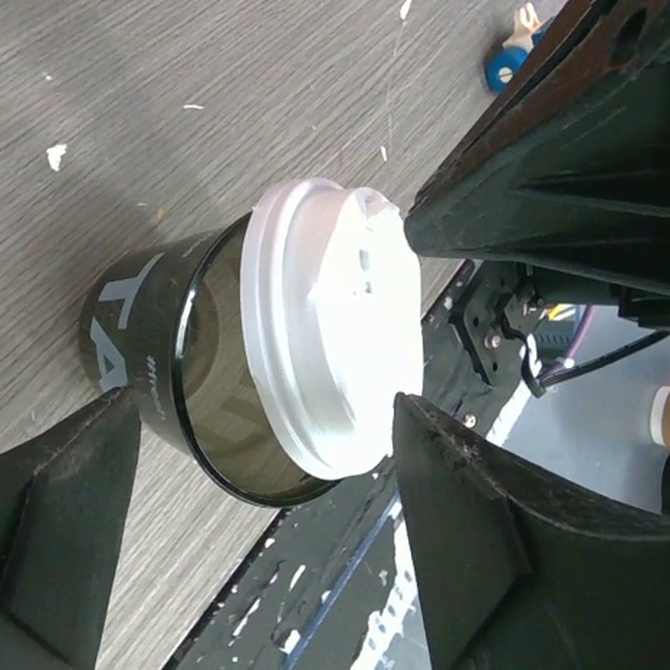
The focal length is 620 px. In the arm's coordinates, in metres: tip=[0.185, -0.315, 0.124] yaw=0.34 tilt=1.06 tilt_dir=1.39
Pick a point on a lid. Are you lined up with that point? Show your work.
Lid: pixel (331, 296)
Going straight down, the gripper lands at: (224, 397)
Gap right in the picture: about 0.015 m
Gap up in the picture: about 0.025 m
Picture right, in the arm's axes = (cos(yaw), sin(yaw)) = (cos(0.34), sin(0.34)) = (0.943, 0.333)
Picture up, in the arm's axes = (-sin(yaw), cos(yaw)) = (-0.333, 0.943)
Move = gap right * picture right + gap up * picture up = 0.015 * (0.943, 0.333) + 0.025 * (-0.333, 0.943) = (0.006, 0.029) m
Goal = tip + move = (0.185, -0.315) + (0.006, 0.029) = (0.191, -0.286) m
Distance to move = sqrt(0.006^2 + 0.029^2) = 0.030 m
Lined up (within 0.02 m)? 0.030 >= 0.02, so no
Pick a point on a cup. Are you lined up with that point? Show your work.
Cup: pixel (250, 321)
Going straight down, the gripper lands at: (224, 397)
Gap right in the picture: about 0.000 m
Gap up in the picture: about 0.020 m
Picture right, in the arm's axes = (cos(yaw), sin(yaw)) = (cos(0.34), sin(0.34)) = (0.943, 0.333)
Picture up, in the arm's axes = (-sin(yaw), cos(yaw)) = (-0.333, 0.943)
Move = gap right * picture right + gap up * picture up = 0.000 * (0.943, 0.333) + 0.020 * (-0.333, 0.943) = (-0.007, 0.019) m
Goal = tip + move = (0.185, -0.315) + (-0.007, 0.019) = (0.178, -0.296) m
Distance to move = sqrt((-0.007)^2 + 0.019^2) = 0.02025 m
Lined up (within 0.02 m)? 0.02025 >= 0.02, so no
